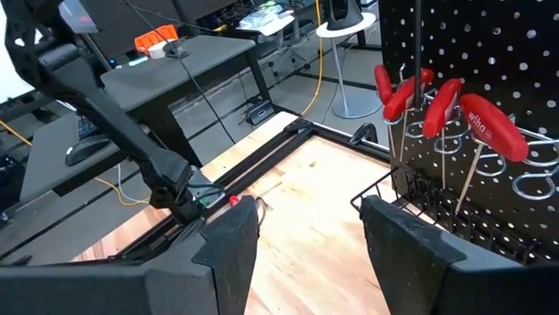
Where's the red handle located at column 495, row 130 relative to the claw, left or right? Easy: right.
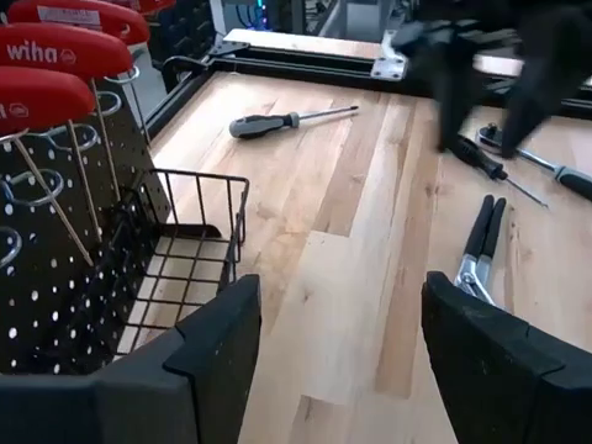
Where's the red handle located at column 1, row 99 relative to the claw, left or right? Easy: left.
